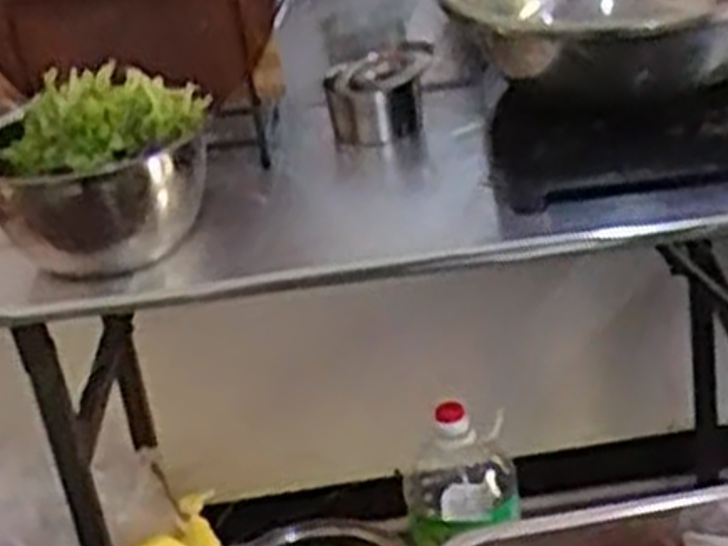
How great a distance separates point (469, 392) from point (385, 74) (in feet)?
2.090

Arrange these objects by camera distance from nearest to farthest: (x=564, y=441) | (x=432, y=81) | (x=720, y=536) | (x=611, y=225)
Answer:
(x=720, y=536) → (x=611, y=225) → (x=432, y=81) → (x=564, y=441)

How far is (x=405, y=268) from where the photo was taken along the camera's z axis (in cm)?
140.5

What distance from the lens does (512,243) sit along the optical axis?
4.647 ft

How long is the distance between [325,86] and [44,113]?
0.385 m

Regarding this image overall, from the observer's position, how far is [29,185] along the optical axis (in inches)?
54.56

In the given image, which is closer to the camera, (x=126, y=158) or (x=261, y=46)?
(x=126, y=158)

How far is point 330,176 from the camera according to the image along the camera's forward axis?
175.7 centimetres

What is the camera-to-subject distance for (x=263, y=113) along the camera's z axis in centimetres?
168.1

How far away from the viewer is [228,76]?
67.36 inches

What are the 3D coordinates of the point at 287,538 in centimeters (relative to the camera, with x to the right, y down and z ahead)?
(-10.8, 37.5, 190.5)

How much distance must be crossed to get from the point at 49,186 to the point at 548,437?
1067 millimetres

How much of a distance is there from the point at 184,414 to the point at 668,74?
39.71 inches

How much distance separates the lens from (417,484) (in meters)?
1.924

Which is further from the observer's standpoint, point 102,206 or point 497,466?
point 497,466

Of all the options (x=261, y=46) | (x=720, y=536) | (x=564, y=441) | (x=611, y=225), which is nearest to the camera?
(x=720, y=536)

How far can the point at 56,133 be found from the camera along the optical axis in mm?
1486

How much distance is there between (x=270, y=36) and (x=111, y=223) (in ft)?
1.098

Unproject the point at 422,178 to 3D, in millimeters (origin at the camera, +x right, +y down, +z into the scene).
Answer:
(77, -124, 1759)

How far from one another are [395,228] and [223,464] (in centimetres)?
58.5

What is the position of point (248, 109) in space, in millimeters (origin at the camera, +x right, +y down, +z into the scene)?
(-141, -201, 1688)

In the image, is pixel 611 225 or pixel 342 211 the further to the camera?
pixel 342 211

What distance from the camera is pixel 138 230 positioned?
4.795ft
